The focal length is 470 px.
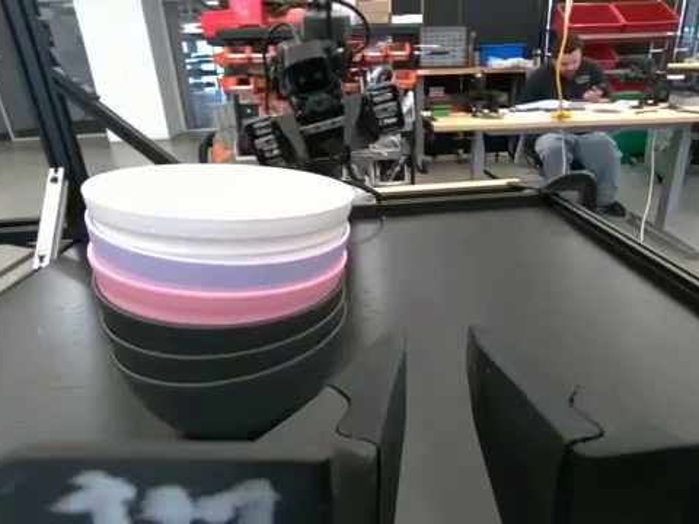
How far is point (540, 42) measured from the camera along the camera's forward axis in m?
3.522

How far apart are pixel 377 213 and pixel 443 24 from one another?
10.500ft

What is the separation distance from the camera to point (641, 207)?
128.70 inches

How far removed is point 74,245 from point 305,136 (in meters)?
0.375

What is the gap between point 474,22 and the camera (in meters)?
3.413

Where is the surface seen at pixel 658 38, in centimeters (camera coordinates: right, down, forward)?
(219.8, -159.0, 316.1)

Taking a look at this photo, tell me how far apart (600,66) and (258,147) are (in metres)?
3.217

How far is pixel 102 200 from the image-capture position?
0.772 feet

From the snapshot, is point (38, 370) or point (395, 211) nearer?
point (38, 370)

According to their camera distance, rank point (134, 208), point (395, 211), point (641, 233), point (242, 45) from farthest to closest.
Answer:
1. point (641, 233)
2. point (242, 45)
3. point (395, 211)
4. point (134, 208)

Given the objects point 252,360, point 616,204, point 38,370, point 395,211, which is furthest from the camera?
point 616,204

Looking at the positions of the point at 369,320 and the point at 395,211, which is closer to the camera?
the point at 369,320

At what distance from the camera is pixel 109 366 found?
0.405 m

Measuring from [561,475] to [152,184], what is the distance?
0.948ft

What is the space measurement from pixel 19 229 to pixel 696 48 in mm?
4495

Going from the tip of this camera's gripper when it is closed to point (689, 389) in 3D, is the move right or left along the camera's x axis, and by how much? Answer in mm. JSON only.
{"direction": "right", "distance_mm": 224}

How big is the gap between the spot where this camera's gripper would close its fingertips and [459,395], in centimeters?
24.6

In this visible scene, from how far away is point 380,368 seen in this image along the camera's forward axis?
0.262 feet

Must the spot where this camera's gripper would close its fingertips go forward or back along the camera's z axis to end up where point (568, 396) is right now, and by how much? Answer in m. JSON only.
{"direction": "back", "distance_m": 0.040}

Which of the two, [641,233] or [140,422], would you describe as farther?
[641,233]

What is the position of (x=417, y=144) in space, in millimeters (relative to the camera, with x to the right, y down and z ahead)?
(382, -653, 2612)

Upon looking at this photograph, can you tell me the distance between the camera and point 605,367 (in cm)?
34.6

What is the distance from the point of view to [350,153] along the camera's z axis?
0.565 m

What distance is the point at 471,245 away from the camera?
23.09 inches

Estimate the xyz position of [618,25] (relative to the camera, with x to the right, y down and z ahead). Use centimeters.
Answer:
(185.3, -163.3, 309.4)

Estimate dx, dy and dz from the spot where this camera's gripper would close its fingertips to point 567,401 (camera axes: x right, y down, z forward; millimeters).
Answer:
(12, 1, -42)

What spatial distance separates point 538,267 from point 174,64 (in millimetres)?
5026
